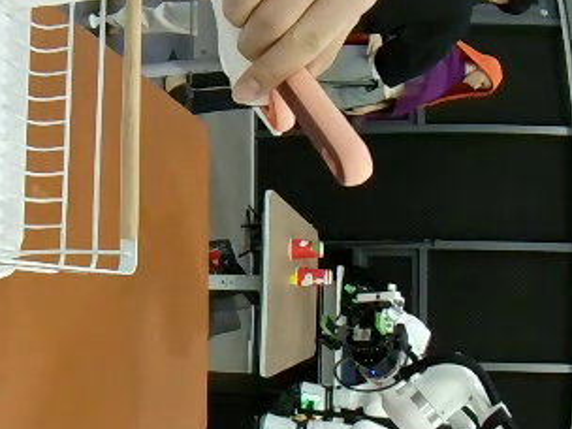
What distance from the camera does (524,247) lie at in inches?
185.92

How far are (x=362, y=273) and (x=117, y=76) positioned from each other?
4.213 m

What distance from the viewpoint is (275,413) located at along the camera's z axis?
2237 millimetres

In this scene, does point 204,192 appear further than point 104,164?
Yes

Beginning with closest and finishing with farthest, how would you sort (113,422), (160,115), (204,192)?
(113,422) < (160,115) < (204,192)

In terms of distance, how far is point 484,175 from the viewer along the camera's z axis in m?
4.805

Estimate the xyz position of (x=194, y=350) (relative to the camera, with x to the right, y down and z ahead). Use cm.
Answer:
(-15.6, 23.5, 115.7)

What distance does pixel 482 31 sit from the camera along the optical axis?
15.845 feet

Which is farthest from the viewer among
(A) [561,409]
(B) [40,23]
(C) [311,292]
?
(A) [561,409]

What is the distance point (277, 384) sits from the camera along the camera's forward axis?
7.899 feet

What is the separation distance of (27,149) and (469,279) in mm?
4494

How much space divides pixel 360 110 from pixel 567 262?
2094 mm

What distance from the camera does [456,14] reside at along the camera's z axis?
238.5 centimetres

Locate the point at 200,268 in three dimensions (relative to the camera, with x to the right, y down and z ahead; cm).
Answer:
(-15.1, 9.5, 120.6)

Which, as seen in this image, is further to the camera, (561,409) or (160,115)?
(561,409)

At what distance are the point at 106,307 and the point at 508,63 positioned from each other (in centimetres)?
455.6

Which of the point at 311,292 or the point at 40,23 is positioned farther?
the point at 311,292

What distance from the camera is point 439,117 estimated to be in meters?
4.889

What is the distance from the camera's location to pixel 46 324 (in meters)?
0.669

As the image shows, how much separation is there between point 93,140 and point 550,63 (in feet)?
15.118

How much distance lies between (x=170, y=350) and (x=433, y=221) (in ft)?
13.262

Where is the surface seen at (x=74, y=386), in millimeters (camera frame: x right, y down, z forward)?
(-235, 191, 719)

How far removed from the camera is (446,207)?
15.937 feet
